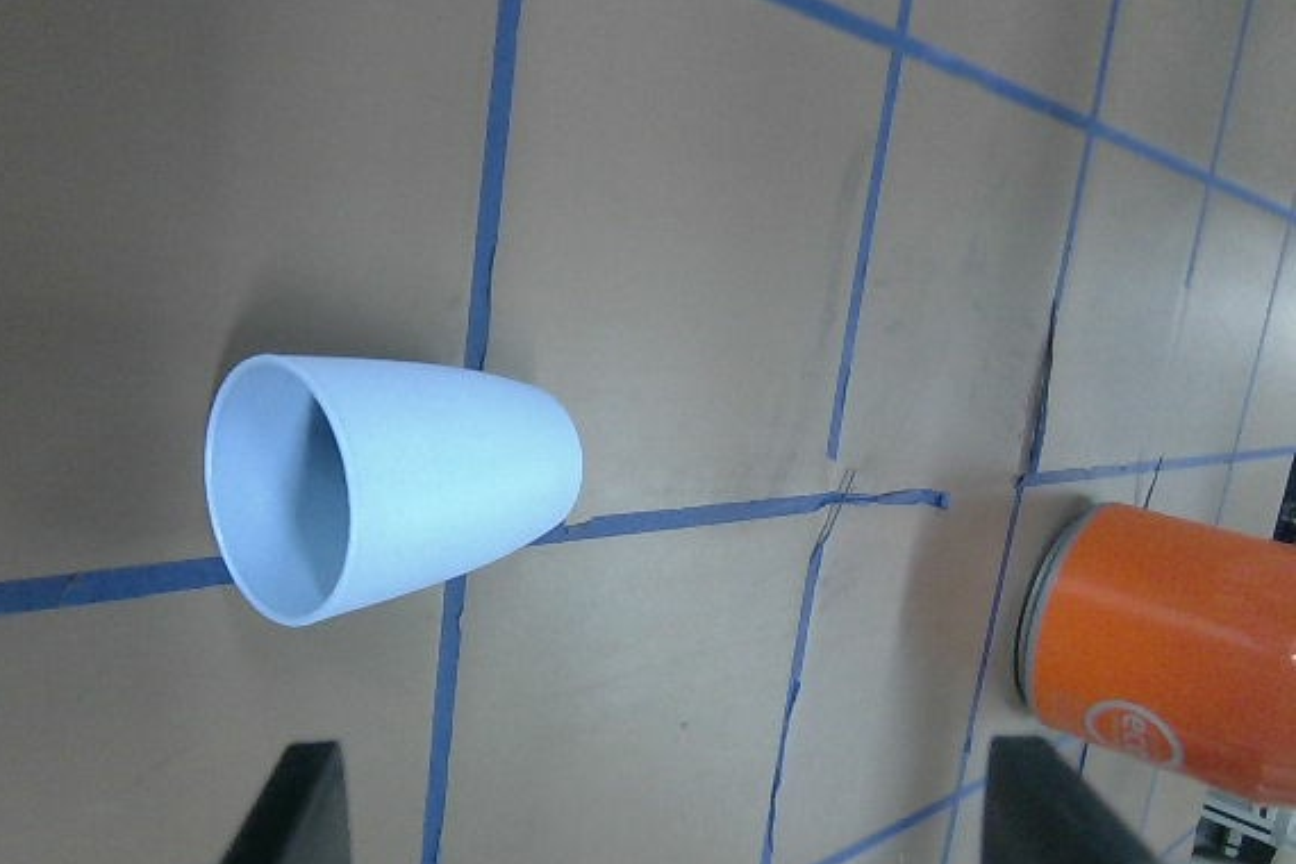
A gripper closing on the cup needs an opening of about 70 mm.
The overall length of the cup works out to 121 mm.
